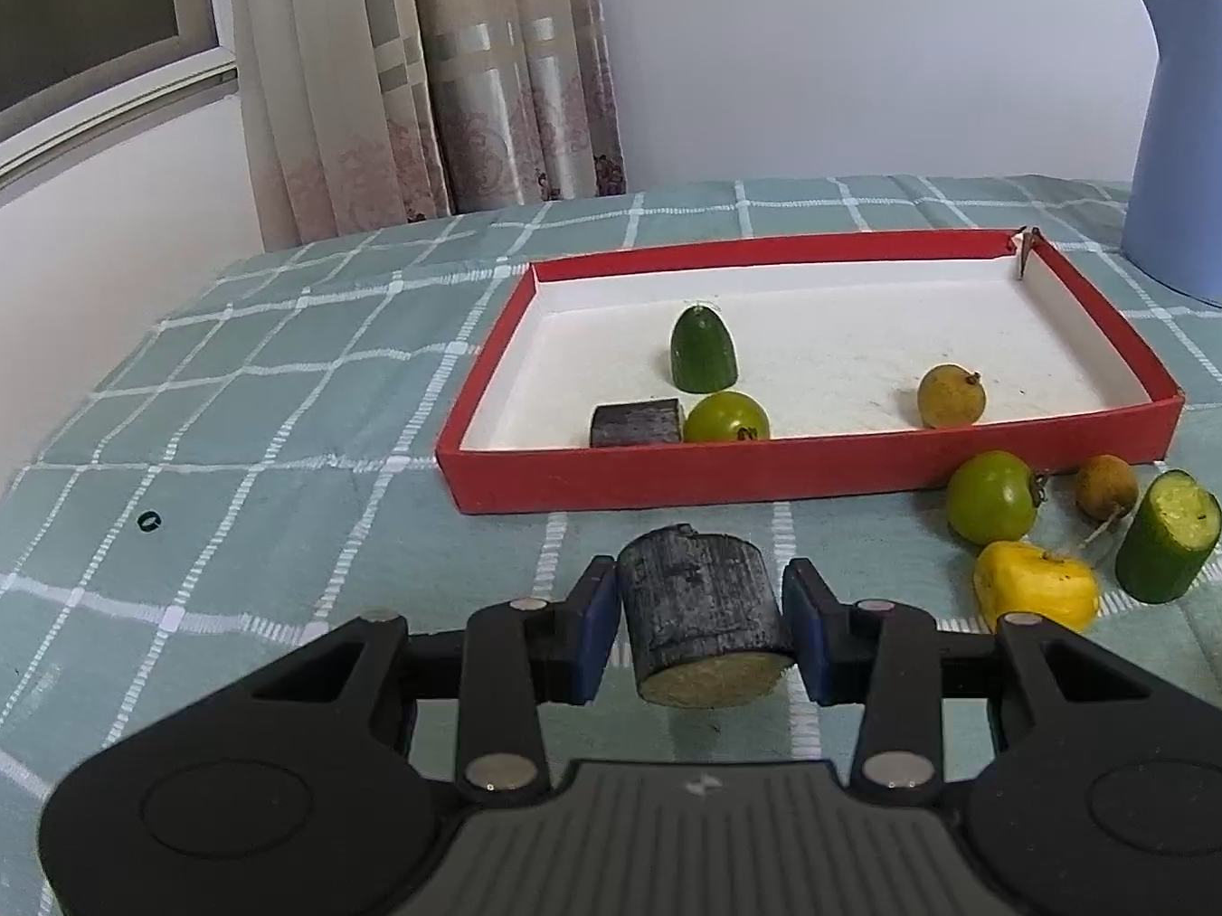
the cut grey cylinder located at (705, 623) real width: 29 millimetres
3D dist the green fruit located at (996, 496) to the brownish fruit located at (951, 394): 67 millimetres
